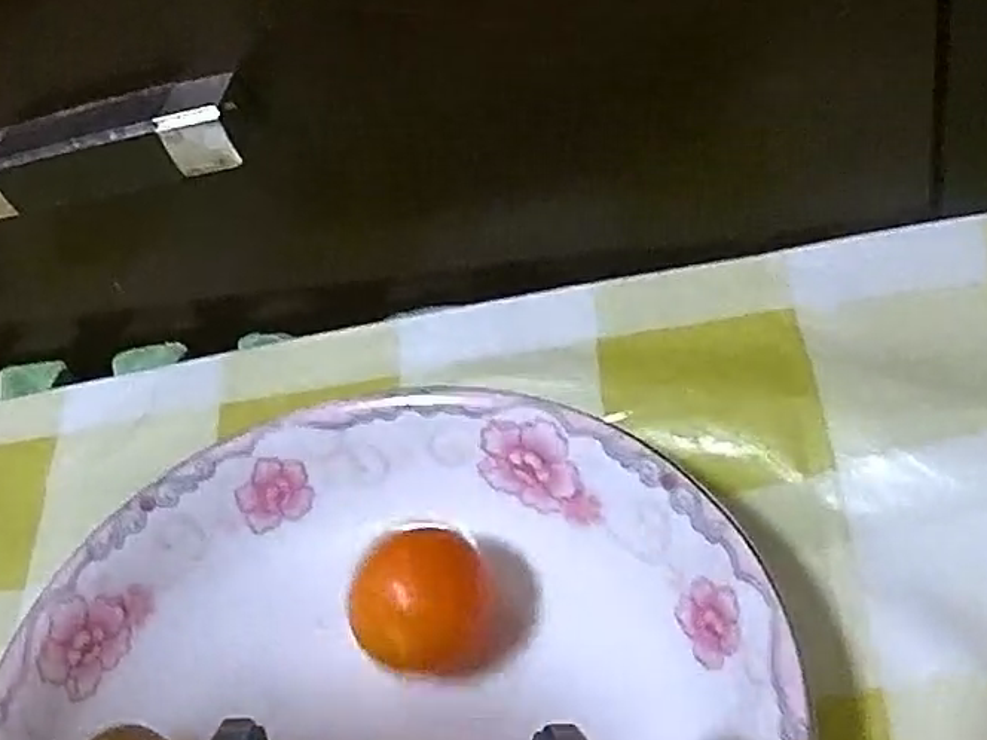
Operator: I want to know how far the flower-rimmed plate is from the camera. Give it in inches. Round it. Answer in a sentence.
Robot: The z-distance from the camera to the flower-rimmed plate is 11 in.
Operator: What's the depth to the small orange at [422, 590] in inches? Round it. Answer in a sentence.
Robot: In camera coordinates, the small orange at [422, 590] has a depth of 9 in.
